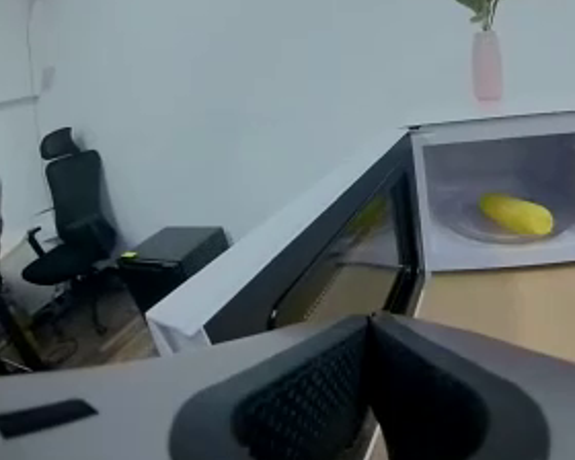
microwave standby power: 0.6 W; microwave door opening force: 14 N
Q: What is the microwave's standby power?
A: 0.6 W
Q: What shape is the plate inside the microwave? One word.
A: Round
Q: Give the 3D distance separating point (x=376, y=83) and the microwave door @ (x=267, y=249).
A: 1.06 m
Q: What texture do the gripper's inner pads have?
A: They have a dark surface covered in small raised bumps or a grid-like texture.
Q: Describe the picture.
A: A gripper is in front of an open microwave with a yellow, elongated item on its plate, while a black office chair and a dark box-like cabinet stand in the background.
Q: From where this photo was taken, how far away is the microwave door @ (x=267, y=249)?
A: 0.16 m
Q: If you measured from the camera, would point (x=417, y=261) or point (x=241, y=216) be closer?
A: point (x=417, y=261)
